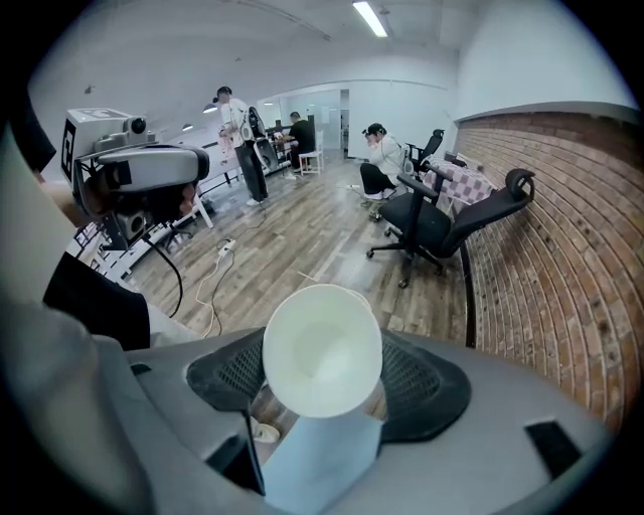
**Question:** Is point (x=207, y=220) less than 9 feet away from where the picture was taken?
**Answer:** Yes

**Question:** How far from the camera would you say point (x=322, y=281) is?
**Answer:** 3.9 feet

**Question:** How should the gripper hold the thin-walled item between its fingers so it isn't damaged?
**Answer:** Gently, without squeezing hard.

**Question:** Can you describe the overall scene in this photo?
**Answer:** A gripper holds a pale, round object in the foreground of a bright room with a wood-look floor and a brick-patterned wall on the right. Several people are in the background, some seated and one standing. Black office chairs stand near a table with a checkered cover, and cables lie on the floor.

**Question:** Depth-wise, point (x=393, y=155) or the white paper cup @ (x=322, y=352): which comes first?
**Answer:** The white paper cup @ (x=322, y=352)

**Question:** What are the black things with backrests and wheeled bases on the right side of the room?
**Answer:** They are office chairs.

